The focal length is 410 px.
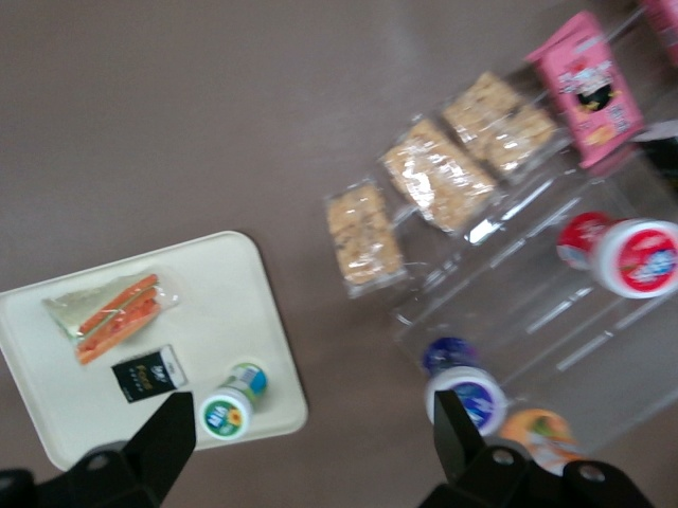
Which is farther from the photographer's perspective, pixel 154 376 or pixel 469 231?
pixel 154 376

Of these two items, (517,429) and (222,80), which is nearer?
(517,429)

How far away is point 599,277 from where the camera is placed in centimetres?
29.4

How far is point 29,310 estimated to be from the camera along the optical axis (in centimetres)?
53.3

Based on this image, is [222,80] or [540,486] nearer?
[540,486]

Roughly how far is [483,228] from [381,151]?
0.140 meters

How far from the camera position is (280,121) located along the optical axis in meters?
0.455

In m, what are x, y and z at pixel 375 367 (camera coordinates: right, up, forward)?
(0.039, -0.138, 0.498)

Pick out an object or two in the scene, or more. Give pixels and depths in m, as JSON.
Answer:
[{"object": "tray", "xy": [228, 302], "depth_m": 0.500}]

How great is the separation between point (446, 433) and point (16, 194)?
1.966 feet

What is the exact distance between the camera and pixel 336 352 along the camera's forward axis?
50.0cm

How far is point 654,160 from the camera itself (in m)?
0.320

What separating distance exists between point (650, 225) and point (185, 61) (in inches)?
18.45

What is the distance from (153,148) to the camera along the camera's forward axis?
1.563 ft

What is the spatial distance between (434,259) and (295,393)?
240 mm

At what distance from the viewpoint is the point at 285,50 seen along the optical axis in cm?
44.0

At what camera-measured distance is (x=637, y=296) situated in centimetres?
28.5

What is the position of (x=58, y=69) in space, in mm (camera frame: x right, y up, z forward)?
(-332, 216, 471)
